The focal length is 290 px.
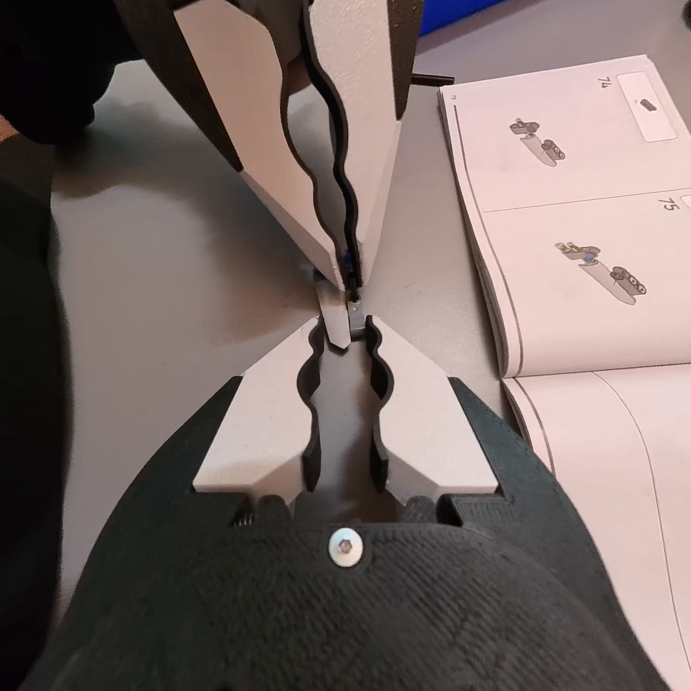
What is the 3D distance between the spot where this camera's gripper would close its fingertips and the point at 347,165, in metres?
0.069

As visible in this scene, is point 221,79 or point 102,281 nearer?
point 221,79

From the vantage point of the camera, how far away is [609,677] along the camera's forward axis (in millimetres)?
38

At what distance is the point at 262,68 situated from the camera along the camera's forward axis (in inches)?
3.59

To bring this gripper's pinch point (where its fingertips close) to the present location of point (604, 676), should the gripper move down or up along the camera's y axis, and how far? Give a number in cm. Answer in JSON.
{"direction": "down", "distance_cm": 5.7}

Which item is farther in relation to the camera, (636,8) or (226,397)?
(636,8)

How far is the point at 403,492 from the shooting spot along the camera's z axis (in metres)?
0.072

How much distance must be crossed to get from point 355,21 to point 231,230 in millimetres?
124

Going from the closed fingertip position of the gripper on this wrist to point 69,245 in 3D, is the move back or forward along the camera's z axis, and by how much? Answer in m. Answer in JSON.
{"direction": "forward", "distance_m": 0.044}

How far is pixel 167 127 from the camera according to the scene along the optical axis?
217 millimetres

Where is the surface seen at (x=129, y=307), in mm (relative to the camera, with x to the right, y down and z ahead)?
(-132, -23, 177)

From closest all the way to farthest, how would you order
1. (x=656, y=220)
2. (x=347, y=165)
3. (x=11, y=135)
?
(x=347, y=165)
(x=656, y=220)
(x=11, y=135)

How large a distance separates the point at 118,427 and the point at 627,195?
0.976 ft

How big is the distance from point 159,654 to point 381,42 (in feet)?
0.503

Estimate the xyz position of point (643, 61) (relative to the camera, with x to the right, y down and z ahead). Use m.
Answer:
(0.185, -0.176, 0.180)

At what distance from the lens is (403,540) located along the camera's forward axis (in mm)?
51

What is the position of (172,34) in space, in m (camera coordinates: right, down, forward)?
(-0.050, -0.091, 0.085)

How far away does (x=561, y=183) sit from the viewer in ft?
0.530

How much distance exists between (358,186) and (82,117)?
0.242 m

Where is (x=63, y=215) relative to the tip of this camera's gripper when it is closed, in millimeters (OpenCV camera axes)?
(-199, -78, 52)

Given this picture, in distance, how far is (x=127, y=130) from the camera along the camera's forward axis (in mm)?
222

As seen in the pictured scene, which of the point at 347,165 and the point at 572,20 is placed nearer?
the point at 347,165

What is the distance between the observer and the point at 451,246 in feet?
0.535

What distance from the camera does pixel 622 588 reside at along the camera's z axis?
0.109 m

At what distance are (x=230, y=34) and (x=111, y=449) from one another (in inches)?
7.28

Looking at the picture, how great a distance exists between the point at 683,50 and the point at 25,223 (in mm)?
431

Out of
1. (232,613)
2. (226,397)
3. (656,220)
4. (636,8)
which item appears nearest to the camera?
(232,613)
